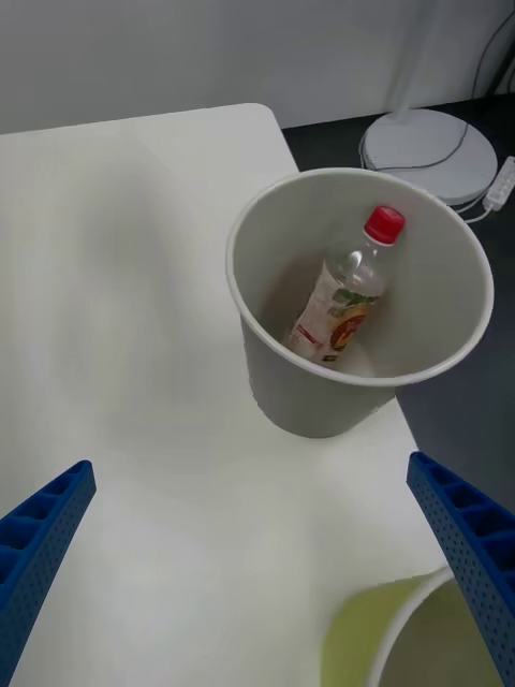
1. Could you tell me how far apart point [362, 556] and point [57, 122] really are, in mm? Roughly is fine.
From point [362, 556] to point [57, 122] it is 1703 mm.
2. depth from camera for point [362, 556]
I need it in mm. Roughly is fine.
In camera coordinates, point [362, 556] has a depth of 437 mm.
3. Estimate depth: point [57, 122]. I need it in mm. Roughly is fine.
Along the camera's viewing axis, point [57, 122] is 1512 mm out.
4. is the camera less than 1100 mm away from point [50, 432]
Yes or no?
Yes.
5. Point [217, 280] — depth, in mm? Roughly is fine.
Looking through the camera, point [217, 280] is about 591 mm away.
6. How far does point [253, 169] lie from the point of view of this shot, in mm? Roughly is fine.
The distance between the lens and point [253, 169] is 698 mm.
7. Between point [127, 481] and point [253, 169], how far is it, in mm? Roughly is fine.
The estimated distance from point [127, 481] to point [253, 169] is 521 mm.
